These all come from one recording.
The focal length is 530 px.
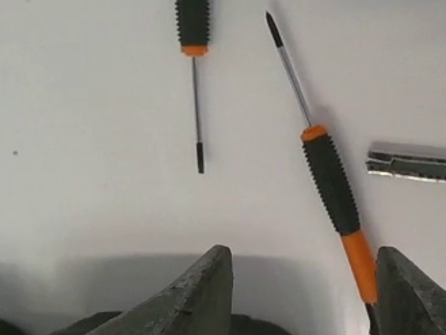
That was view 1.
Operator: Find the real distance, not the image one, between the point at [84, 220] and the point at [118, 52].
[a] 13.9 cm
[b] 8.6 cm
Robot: b
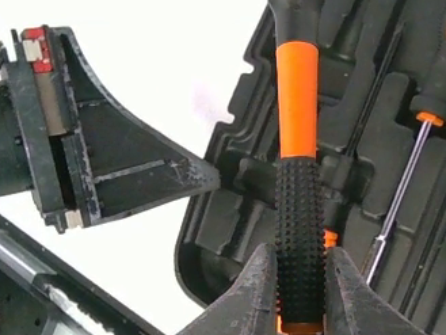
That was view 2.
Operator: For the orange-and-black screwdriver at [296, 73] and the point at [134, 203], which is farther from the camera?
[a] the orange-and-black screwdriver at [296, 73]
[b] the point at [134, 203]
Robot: b
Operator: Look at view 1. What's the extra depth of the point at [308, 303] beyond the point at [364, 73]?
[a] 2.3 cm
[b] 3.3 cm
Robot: b
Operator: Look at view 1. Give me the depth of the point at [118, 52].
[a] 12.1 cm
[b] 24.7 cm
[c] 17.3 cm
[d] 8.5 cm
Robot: b
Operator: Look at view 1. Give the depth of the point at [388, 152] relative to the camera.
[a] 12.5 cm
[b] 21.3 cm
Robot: b
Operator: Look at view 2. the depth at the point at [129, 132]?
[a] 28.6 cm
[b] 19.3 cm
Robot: a
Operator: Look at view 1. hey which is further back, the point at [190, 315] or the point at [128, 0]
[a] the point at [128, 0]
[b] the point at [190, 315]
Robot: a
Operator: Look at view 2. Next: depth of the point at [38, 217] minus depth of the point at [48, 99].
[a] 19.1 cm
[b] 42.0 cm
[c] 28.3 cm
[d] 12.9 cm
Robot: a
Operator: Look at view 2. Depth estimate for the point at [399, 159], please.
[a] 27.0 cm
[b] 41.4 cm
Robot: a
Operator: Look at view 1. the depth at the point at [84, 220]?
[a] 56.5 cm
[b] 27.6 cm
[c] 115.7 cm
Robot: b
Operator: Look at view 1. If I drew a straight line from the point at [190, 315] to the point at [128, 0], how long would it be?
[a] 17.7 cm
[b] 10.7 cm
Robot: a
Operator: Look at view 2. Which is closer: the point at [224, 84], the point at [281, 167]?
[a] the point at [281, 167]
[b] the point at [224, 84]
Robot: a
